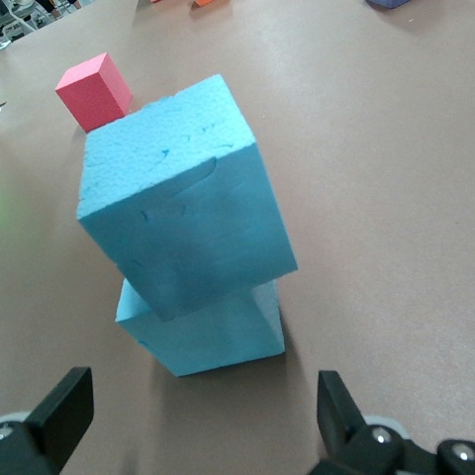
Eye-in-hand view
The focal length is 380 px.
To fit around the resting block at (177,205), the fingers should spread 57 millimeters.
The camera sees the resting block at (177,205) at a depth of 118 millimeters.
